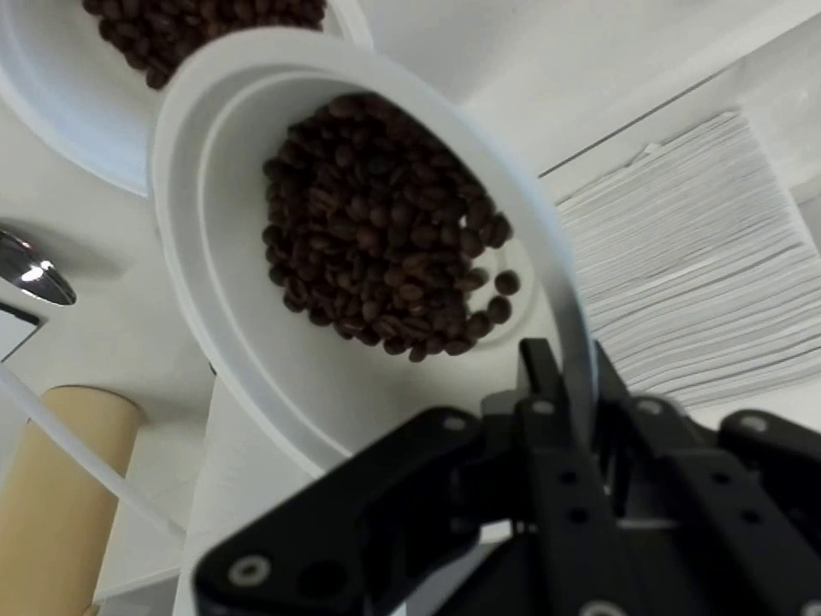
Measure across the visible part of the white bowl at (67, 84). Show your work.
Physical span ~ 5.3 cm
Edges: (24, 122), (112, 47)
Apparent span = sqrt((112 - 24)**2 + (122 - 47)**2) = 116 px
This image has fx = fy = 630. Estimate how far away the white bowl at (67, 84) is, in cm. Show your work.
Depth = focal length * physical span / apparent span = 630 * 5.3 / 116 = 28.8 cm
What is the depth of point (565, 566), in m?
0.076
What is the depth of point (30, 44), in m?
0.255
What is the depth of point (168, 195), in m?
0.196
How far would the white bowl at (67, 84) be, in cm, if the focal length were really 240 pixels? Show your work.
Depth = focal length * physical span / apparent span = 240 * 5.3 / 116 = 11.0 cm
